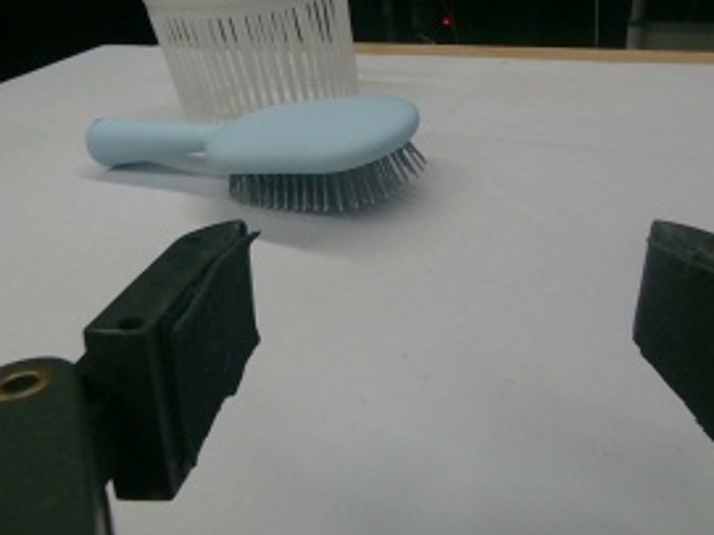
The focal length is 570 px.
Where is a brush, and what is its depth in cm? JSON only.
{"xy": [317, 156], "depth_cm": 25.1}
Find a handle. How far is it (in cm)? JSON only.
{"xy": [122, 140], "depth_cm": 34.0}
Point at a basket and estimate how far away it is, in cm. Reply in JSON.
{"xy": [251, 22], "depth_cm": 31.7}
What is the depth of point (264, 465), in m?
0.167
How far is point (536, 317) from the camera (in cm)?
20.6
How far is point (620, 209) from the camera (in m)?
0.258
